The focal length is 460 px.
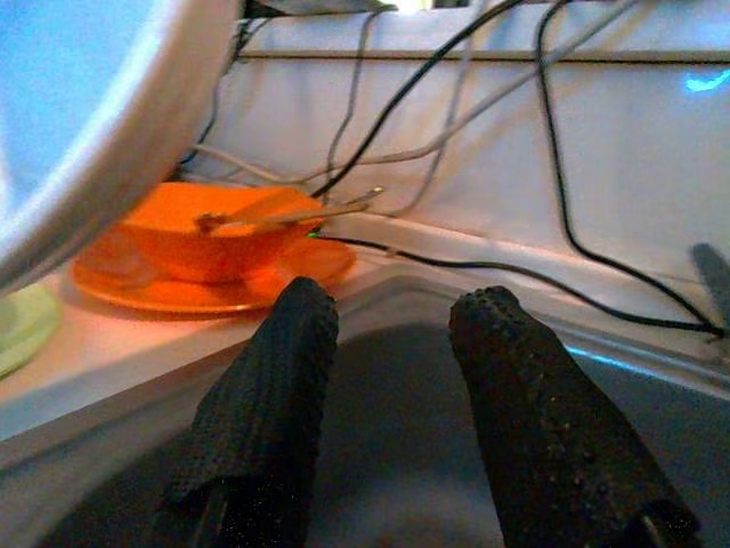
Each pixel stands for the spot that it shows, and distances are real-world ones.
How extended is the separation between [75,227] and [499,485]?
0.10 m

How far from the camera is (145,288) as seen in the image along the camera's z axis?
0.34 m

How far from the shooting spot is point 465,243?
455mm

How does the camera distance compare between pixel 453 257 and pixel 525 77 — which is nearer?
pixel 525 77

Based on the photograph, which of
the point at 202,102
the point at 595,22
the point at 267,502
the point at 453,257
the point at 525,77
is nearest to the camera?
the point at 267,502

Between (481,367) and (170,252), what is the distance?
0.29 meters

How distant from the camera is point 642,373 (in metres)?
0.31

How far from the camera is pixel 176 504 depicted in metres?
0.06

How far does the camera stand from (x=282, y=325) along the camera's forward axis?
8.1 cm

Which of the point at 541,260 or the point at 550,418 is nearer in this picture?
the point at 550,418

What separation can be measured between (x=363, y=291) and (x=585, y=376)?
1.031 feet

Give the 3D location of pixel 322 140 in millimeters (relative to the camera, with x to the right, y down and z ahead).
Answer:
(-48, -146, 526)

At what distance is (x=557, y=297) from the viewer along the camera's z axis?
15.71 inches

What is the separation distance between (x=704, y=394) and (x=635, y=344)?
52 millimetres

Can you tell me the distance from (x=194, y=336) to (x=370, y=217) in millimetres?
268

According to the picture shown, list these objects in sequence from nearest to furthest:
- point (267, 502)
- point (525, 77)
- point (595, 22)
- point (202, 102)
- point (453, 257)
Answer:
point (267, 502) < point (202, 102) < point (595, 22) < point (525, 77) < point (453, 257)

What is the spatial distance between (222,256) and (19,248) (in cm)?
23.5

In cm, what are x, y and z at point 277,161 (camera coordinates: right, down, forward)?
(-10.8, -13.4, 57.4)

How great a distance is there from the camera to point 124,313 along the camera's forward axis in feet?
1.01

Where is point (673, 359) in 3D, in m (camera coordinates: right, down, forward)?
(0.213, 0.063, 0.312)

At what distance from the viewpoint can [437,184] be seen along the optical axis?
1.508ft

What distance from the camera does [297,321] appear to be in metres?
0.08

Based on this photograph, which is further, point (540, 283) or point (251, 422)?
point (540, 283)
